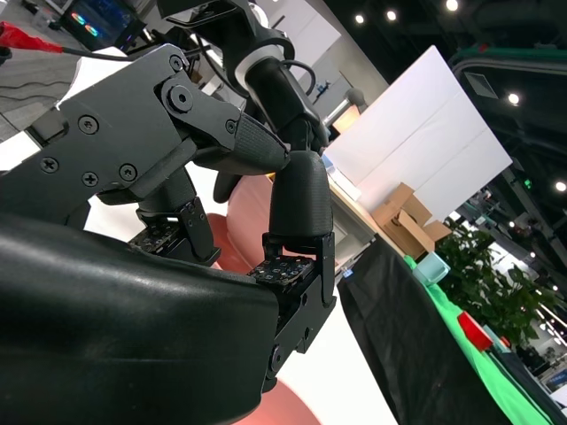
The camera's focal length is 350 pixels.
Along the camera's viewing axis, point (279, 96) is 32 centimetres out.
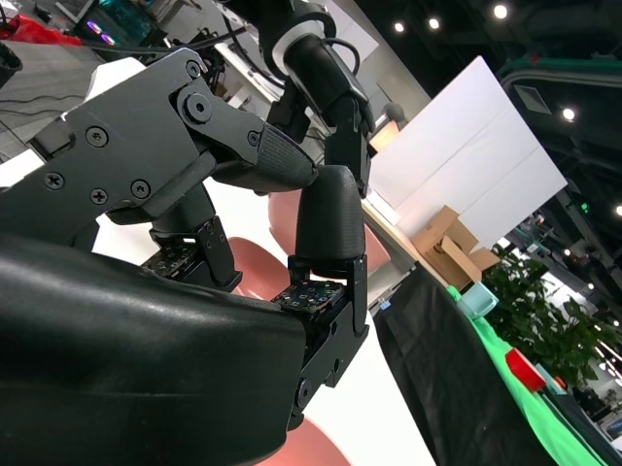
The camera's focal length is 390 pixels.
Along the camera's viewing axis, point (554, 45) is 327 centimetres out.
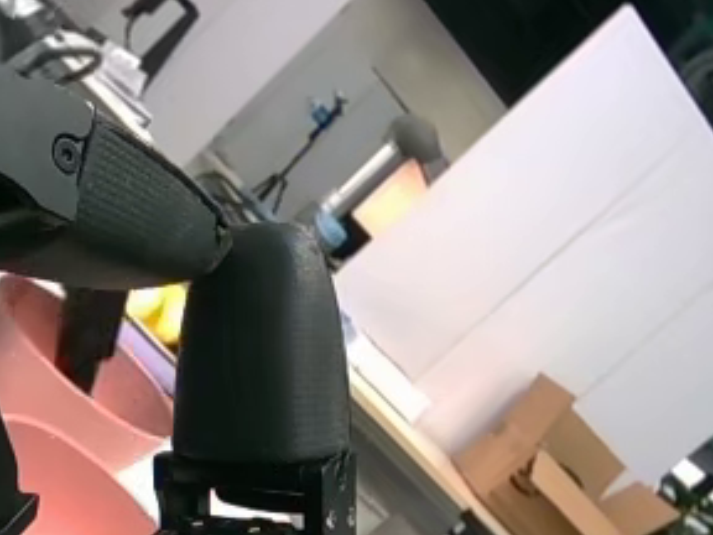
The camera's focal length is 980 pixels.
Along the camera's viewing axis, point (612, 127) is 220 centimetres out.
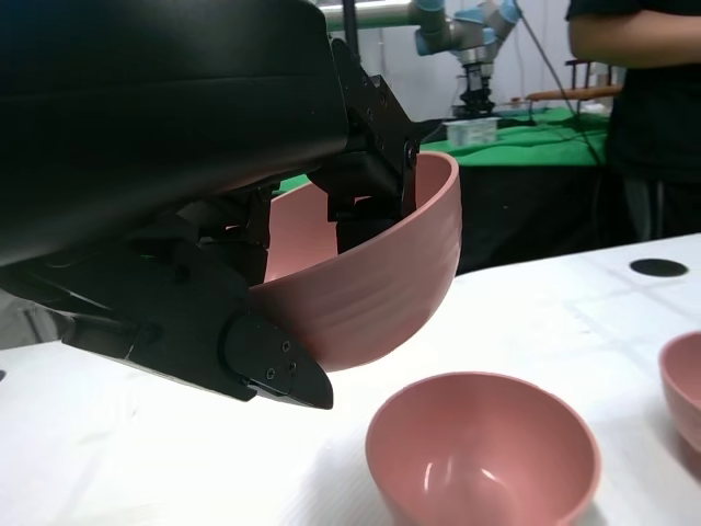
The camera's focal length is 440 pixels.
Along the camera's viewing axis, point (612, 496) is 25 centimetres out.
